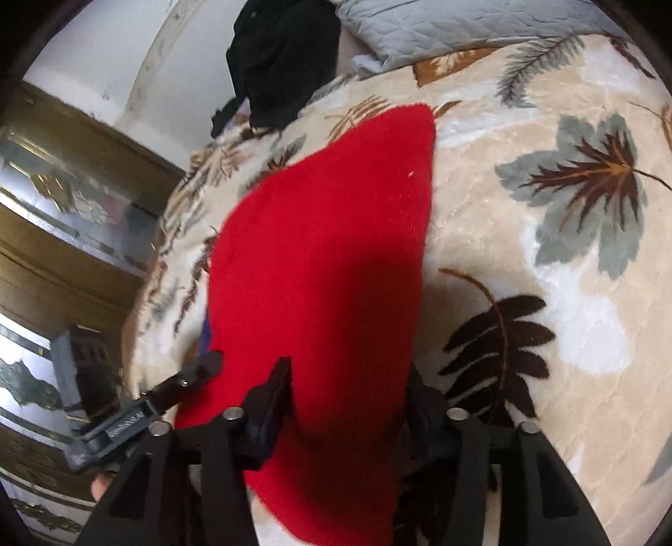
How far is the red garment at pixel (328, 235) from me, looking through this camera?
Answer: Roughly 139 millimetres from the viewpoint.
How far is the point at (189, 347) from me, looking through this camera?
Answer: Roughly 290 millimetres from the viewpoint.
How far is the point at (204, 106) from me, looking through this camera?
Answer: Roughly 759 millimetres from the viewpoint.
